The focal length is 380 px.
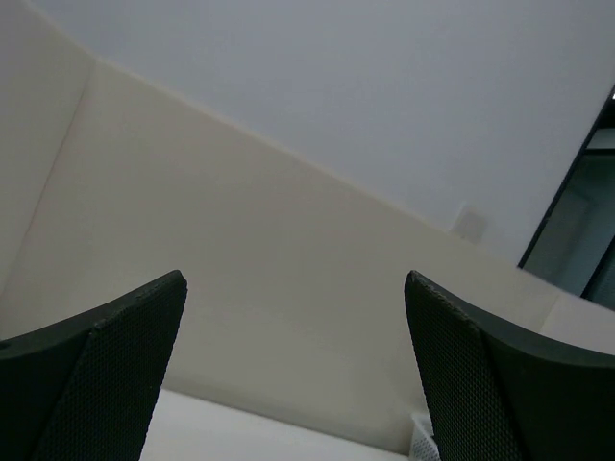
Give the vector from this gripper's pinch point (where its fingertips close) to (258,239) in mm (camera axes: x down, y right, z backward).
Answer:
(-6, -91, -604)

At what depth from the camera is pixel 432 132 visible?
95.3 centimetres

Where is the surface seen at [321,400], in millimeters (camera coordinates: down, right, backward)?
(392, 33, -889)

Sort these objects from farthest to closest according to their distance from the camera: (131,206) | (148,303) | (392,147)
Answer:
(392,147) → (131,206) → (148,303)

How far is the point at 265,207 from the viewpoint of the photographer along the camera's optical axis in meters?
0.74

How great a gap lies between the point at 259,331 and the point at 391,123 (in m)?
0.58

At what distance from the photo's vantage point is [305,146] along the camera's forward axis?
0.88 m

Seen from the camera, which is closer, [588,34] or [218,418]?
[218,418]

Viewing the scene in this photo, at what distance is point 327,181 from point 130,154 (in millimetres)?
366

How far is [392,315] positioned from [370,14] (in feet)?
2.26

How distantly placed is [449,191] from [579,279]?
2.51m

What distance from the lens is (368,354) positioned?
0.89 metres

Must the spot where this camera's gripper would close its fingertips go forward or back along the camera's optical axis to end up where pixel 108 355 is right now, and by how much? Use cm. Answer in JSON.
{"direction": "back", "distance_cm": 5.8}

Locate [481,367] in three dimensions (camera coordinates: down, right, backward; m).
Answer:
(0.029, 0.038, -0.082)

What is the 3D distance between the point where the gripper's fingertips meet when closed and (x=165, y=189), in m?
0.60

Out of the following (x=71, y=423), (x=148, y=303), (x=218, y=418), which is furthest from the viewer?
(x=218, y=418)

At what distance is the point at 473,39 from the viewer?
3.037 ft

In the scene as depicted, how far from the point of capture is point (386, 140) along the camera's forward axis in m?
0.93

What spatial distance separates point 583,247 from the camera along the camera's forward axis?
2770 millimetres

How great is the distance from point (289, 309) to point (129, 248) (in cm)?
34.2

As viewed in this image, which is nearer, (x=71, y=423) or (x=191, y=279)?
(x=71, y=423)

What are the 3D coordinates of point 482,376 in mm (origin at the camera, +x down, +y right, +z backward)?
(31, 38, -81)

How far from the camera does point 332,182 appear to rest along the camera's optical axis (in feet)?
2.49

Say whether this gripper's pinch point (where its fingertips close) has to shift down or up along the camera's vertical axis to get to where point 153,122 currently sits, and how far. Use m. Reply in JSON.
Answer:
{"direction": "up", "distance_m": 0.212}

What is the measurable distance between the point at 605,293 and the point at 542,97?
229.3cm

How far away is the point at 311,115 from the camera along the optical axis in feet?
2.85

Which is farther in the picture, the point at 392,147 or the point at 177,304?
the point at 392,147
